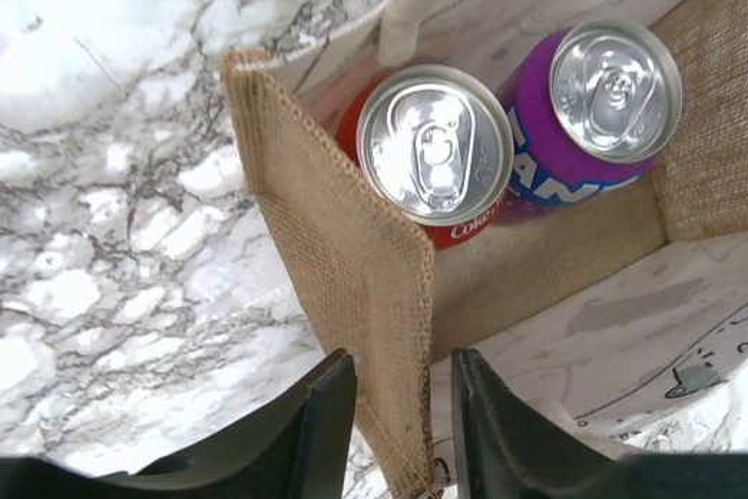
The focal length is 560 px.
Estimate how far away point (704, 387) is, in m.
0.163
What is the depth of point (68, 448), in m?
0.261
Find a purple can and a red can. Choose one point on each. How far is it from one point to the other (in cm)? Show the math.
Purple can: pixel (591, 101), depth ≈ 20.1 cm
Red can: pixel (426, 132), depth ≈ 18.6 cm
Gap in the image plane ≈ 6.1 cm
Depth gap = 20.1 − 18.6 = 1.5 cm
Total distance = √(gap in the image plane² + depth gap²) = √(6.1² + 1.5²) = 6.3 cm
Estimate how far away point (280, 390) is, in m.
0.283
